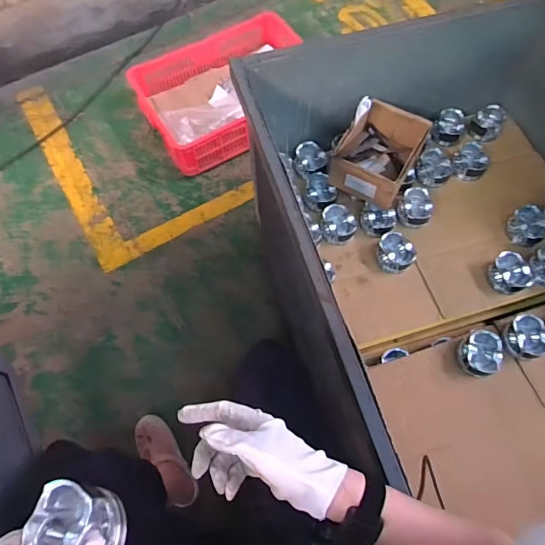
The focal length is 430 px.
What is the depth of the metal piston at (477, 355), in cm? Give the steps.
Edge pixels: (456, 352), (504, 352)
Physical size ≈ 9.4 cm
Apparent size = 504 − 456 = 48 px
Distance from the camera = focal length × physical size / apparent size = 430 × 9.4 / 48 = 84.2 cm
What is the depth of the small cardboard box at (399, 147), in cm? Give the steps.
Edge pixels: (400, 108), (353, 196)
Physical size ≈ 22.7 cm
Apparent size = √((400 − 353)² + (196 − 108)²) = 100 px
Distance from the camera = focal length × physical size / apparent size = 430 × 22.7 / 100 = 97.6 cm
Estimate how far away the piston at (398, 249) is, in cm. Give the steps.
Edge pixels: (395, 231), (395, 273)
Physical size ≈ 9.4 cm
Apparent size = 273 − 231 = 42 px
Distance from the camera = focal length × physical size / apparent size = 430 × 9.4 / 42 = 96.2 cm
